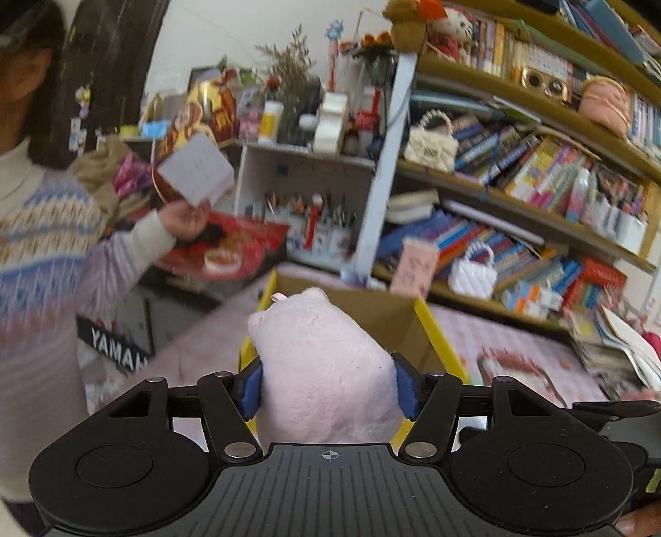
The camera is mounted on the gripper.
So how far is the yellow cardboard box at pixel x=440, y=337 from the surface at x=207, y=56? 1302 mm
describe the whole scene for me A black gripper with blue pads is holding a pale pink plush in front of an open yellow-edged box on a table with a light checked covering. Behind it are a cluttered white shelf unit and wall shelves packed with books, small bags and knick-knacks. On the left, a person in a patterned sweater is holding a piece of paper or card.
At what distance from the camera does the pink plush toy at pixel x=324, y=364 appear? 116 mm
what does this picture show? A gripper holding a soft pale pink plush by an open yellow-edged box in a cluttered room, with bookshelves behind and a person standing at the left.
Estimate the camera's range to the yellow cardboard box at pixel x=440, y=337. 381 mm
